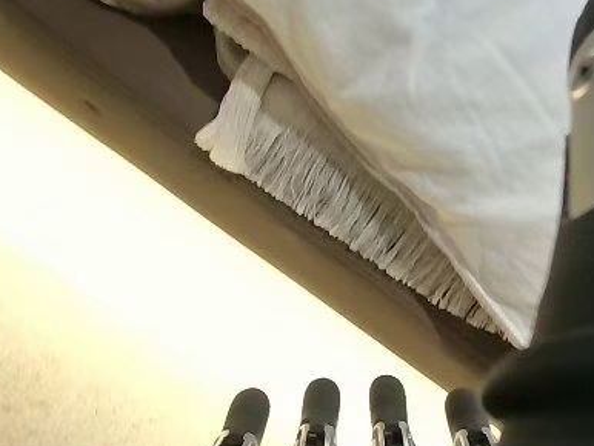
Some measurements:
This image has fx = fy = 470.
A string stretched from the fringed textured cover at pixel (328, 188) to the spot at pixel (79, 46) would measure 0.162m.
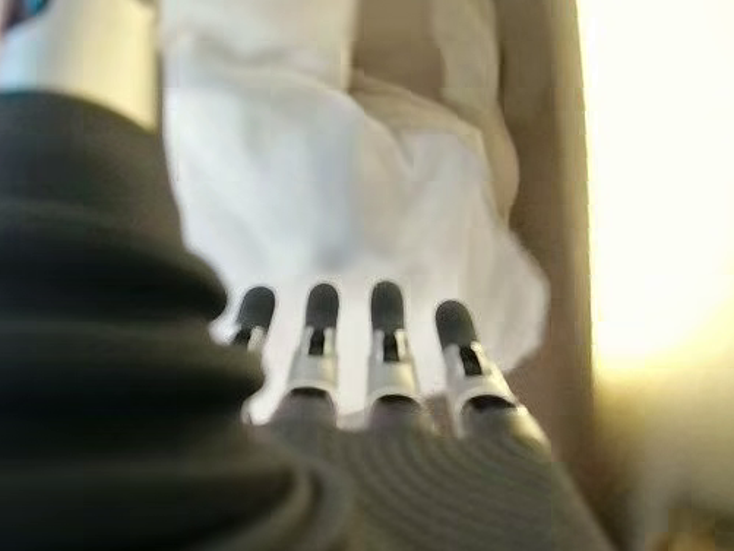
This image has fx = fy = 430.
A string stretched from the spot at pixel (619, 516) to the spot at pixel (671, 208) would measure 0.369m.
